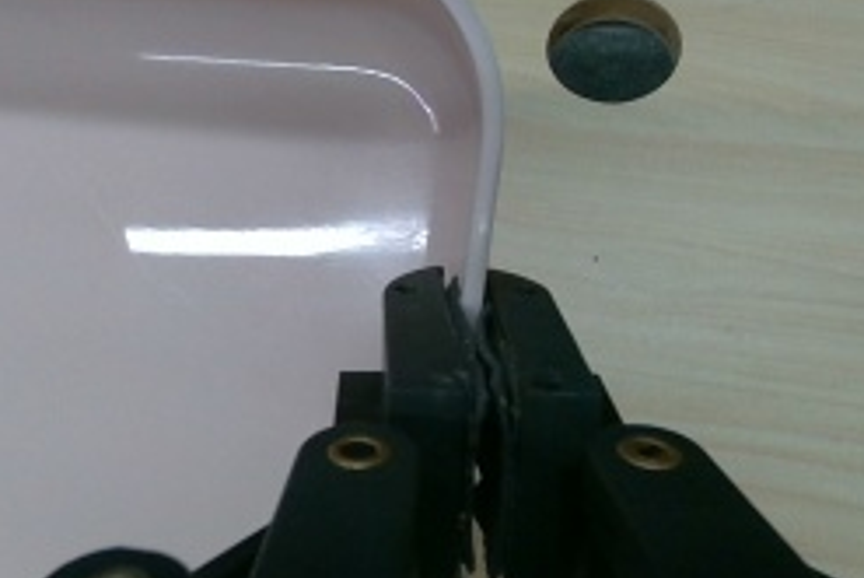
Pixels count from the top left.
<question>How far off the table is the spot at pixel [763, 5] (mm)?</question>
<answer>0 mm</answer>
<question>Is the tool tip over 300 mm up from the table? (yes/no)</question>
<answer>no</answer>
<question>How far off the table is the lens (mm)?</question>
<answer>257 mm</answer>
